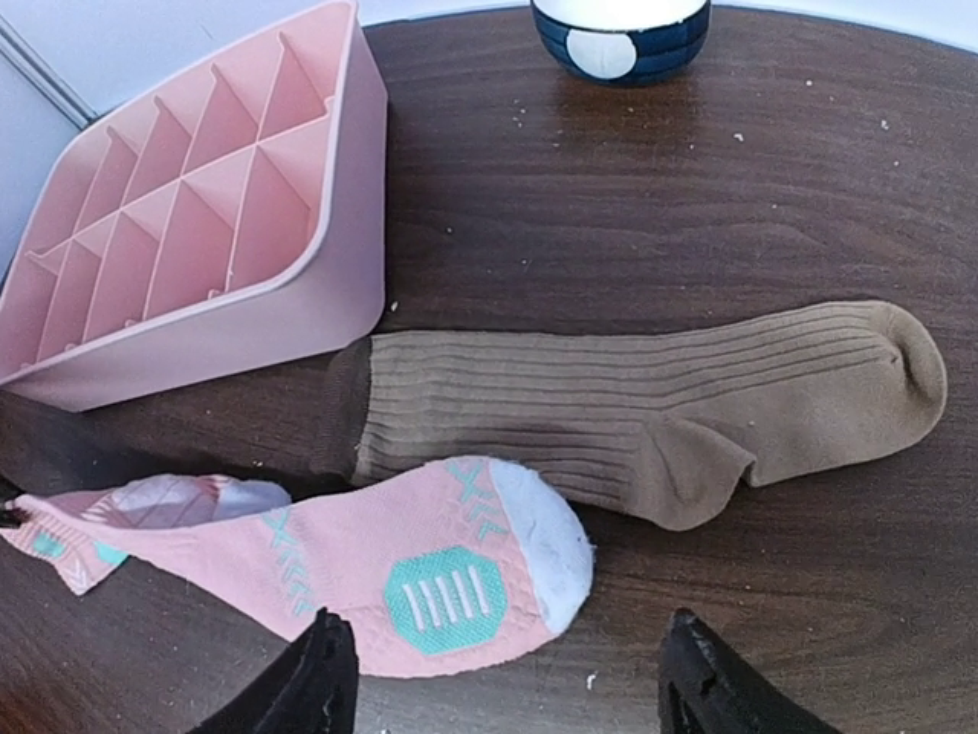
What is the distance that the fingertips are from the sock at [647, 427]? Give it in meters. approx. 0.141 m
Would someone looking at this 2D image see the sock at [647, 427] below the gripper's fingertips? no
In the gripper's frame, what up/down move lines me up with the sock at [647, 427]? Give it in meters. 0.024 m down
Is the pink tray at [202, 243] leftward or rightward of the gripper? left
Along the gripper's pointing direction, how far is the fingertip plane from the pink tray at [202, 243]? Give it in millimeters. approx. 223 mm
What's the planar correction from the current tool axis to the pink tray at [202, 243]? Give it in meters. 0.185 m to the left, 0.043 m up
